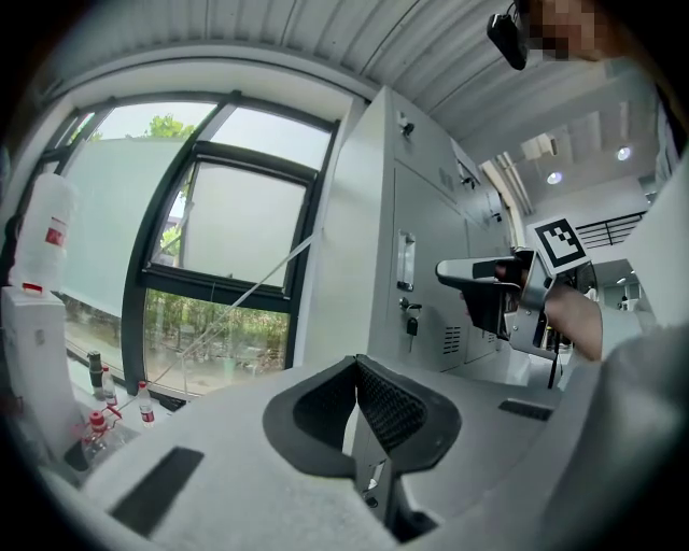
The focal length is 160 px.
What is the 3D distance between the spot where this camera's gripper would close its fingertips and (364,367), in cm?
1.6

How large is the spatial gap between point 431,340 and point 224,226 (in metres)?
1.099

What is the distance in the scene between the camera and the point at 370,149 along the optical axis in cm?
35.6

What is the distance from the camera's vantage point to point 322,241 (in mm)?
616

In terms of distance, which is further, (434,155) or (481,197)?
(481,197)

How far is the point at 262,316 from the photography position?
82.5 cm

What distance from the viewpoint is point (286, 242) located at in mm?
931

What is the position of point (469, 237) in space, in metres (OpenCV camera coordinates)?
(0.356, -0.116, 0.413)

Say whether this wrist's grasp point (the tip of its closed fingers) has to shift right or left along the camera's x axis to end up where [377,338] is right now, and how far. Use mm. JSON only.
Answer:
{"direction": "right", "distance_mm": 33}

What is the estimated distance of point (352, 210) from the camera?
385 millimetres

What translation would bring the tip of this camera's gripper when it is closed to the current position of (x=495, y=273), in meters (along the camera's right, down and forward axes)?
(0.156, -0.056, 0.038)

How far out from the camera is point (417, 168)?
33.7 cm

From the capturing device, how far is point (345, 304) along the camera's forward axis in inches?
12.67

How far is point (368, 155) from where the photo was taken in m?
0.359

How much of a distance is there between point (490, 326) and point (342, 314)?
0.821ft

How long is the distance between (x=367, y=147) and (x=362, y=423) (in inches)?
24.24

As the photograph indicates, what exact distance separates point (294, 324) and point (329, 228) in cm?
52.6

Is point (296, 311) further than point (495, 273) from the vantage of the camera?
Yes

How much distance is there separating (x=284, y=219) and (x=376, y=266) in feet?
2.906

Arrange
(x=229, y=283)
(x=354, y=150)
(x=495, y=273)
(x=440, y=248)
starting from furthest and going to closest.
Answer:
(x=229, y=283) > (x=354, y=150) > (x=440, y=248) > (x=495, y=273)

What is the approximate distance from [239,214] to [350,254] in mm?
876

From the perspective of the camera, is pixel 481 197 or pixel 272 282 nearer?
pixel 481 197

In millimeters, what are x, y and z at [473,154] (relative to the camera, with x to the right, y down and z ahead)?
(1234, -1225, 1167)

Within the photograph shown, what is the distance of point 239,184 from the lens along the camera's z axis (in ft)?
2.707

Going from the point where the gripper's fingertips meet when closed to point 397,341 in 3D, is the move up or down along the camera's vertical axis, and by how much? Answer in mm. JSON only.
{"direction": "down", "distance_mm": 54}

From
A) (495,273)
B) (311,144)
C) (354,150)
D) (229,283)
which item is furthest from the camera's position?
(311,144)

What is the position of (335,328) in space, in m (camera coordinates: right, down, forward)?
(-0.032, 0.114, 0.341)
